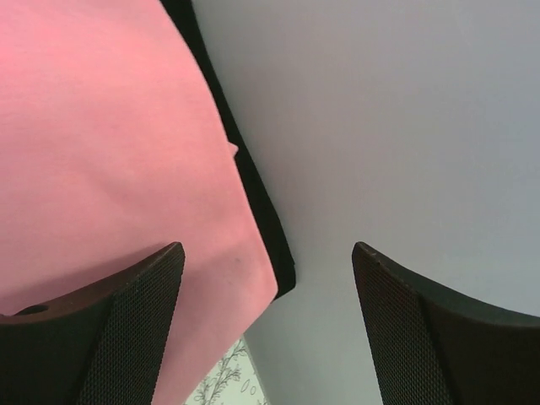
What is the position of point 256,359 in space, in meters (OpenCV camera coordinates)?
(-0.012, 0.127, 0.274)

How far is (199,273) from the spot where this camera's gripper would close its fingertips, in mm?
41

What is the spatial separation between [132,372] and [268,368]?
221mm

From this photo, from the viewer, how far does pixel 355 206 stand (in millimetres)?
223

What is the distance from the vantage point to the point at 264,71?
8.68 inches

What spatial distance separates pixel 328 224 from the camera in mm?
238

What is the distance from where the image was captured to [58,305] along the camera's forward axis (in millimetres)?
78

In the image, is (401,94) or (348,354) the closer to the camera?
(401,94)

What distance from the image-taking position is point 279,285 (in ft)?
0.827

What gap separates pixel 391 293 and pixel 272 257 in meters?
0.146

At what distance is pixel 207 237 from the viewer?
0.172 meters

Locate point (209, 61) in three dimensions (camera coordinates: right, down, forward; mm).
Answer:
(-42, -100, 227)

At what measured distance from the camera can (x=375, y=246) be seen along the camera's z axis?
0.744ft

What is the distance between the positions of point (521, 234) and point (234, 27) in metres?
0.216

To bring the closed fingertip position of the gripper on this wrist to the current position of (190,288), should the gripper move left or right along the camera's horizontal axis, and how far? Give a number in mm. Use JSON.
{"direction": "left", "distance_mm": 37}

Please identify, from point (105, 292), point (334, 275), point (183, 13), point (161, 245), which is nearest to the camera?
point (105, 292)

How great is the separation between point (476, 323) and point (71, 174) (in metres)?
0.132

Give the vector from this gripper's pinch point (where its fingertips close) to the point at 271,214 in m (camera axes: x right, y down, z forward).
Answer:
(0.002, -0.013, 0.098)

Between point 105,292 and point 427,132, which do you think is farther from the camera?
point 427,132

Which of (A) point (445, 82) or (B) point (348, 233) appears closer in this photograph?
(A) point (445, 82)

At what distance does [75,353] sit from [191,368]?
10.0 centimetres

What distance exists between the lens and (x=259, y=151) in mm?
243

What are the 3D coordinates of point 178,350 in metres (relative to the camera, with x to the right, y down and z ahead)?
(-0.042, 0.066, 0.150)

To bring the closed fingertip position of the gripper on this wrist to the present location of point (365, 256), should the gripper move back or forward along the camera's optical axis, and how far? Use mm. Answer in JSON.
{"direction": "back", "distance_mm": 20}

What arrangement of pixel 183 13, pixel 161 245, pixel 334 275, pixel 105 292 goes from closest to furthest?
pixel 105 292 → pixel 161 245 → pixel 183 13 → pixel 334 275

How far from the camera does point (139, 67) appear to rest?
0.494ft

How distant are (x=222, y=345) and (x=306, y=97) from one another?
157 mm
